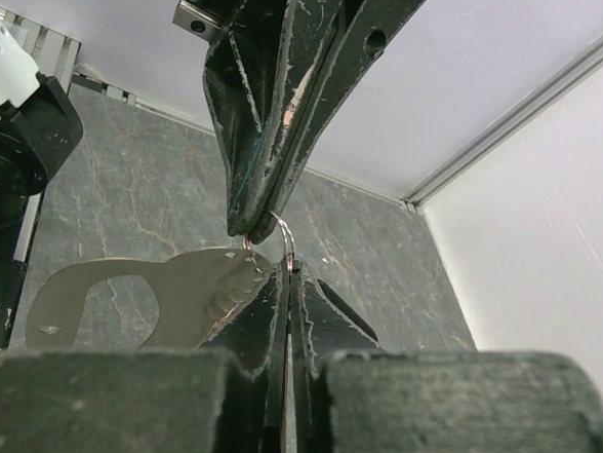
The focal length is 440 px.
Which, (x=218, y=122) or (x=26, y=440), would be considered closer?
(x=26, y=440)

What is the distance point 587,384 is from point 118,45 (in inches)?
27.74

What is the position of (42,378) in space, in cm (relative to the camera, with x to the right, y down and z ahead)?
(-1.9, 1.1, 3.2)

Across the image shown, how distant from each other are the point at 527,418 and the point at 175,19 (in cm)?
18.9

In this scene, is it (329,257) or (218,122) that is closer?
(218,122)

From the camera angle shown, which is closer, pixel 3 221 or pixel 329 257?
pixel 3 221

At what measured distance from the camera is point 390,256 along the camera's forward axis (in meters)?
0.782

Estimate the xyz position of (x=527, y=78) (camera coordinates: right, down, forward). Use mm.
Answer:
(402, -262, 785)

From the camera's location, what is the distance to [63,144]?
1.150 ft

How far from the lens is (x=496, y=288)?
0.815 metres

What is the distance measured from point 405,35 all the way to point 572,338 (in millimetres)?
537

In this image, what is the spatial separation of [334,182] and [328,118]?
0.659m

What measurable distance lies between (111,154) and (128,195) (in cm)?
6.2

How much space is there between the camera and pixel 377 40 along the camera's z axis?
153 millimetres

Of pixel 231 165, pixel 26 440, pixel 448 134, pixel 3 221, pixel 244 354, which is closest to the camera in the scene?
pixel 26 440

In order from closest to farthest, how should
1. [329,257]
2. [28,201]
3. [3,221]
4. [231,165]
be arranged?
[231,165], [3,221], [28,201], [329,257]

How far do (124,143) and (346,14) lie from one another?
1.578ft

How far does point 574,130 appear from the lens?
2.499 ft

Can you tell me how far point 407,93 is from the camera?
0.771 meters

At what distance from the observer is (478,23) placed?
680 mm

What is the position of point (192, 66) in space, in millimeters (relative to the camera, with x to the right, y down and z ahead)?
(-165, -242, 662)

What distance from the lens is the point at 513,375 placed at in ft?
0.106

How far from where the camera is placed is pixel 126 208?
19.87 inches
